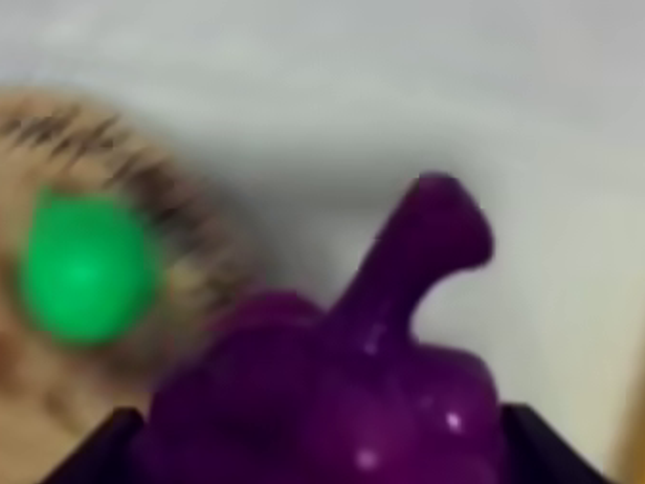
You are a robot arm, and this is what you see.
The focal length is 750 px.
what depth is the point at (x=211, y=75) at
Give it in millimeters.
379 mm, roughly.

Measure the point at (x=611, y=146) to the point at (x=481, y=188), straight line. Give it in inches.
That's roughly 3 in.

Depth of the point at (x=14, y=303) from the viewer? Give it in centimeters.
36 cm, roughly.

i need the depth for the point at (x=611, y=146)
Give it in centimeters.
About 37 cm from the camera.

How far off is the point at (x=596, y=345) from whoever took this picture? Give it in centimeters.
It's roughly 36 cm from the lens.

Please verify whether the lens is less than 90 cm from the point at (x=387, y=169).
yes

